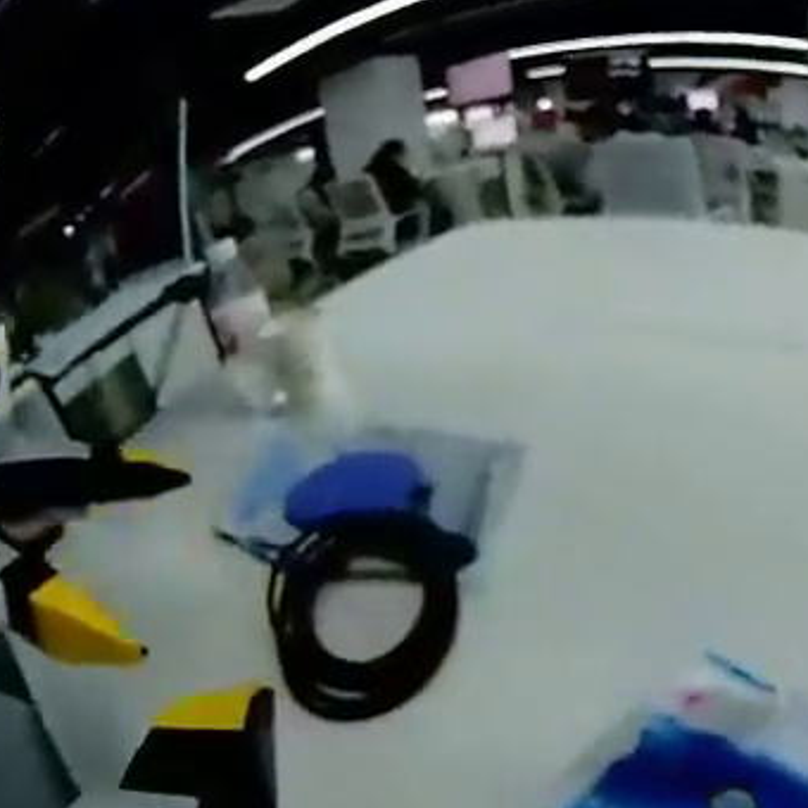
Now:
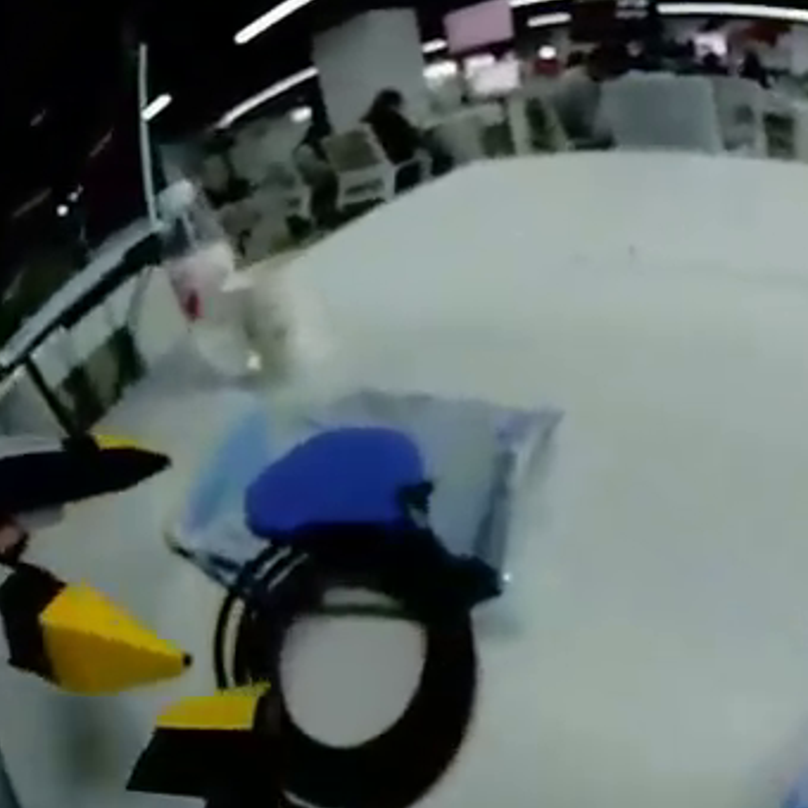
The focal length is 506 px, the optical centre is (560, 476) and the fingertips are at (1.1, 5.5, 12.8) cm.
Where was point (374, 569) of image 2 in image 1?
[387, 545]
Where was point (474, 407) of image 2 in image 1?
[464, 441]
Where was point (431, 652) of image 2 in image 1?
[426, 602]
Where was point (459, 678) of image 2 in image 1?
[445, 620]
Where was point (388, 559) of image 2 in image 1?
[399, 538]
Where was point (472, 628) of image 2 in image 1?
[457, 587]
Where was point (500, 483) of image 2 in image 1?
[480, 493]
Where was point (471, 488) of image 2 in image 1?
[459, 495]
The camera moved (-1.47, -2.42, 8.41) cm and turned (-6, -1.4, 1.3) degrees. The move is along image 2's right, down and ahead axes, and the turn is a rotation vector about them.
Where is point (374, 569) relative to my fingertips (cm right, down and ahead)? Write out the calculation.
Same point in image 1: (387, 545)
Lens distortion: small
Corrected for the turn = (387, 545) rotated by (6, 1.4, -1.3) degrees = (403, 495)
Disparity in y = 495 - 569 = -74 px
Pixels from centre = 495 - 476 = 19 px
Depth = (focal length × move down - pixels from centre × move ahead) / disparity = (506 × (-2.42) - 19 × 8.41) / (-74) = (-1224.52 - 159.79) / (-74) = -1384.31 / (-74) = 18.7 cm
Right of the camera ≈ -7.3 cm
Down from the camera ≈ 3.6 cm
From the fingertips = (right, down, depth) - fingertips = (-7.3, 3.6, 18.7) - (1.1, 5.5, 12.8) = (-8.4, -1.9, 5.9) cm
Would the fingertips close on that exact spot? no
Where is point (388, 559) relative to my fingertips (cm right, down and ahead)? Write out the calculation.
Same point in image 1: (399, 538)
Lens distortion: small
Corrected for the turn = (399, 538) rotated by (6, 1.4, -1.3) degrees = (415, 488)
Disparity in y = 488 - 559 = -71 px
Pixels from centre = 488 - 476 = 12 px
Depth = (focal length × move down - pixels from centre × move ahead) / disparity = (506 × (-2.42) - 12 × 8.41) / (-71) = (-1224.52 - 100.92) / (-71) = -1325.44 / (-71) = 18.7 cm
Right of the camera ≈ -6.7 cm
Down from the camera ≈ 3.2 cm
From the fingertips = (right, down, depth) - fingertips = (-6.7, 3.2, 18.7) - (1.1, 5.5, 12.8) = (-7.8, -2.3, 5.9) cm
Would the fingertips close on that exact spot? no
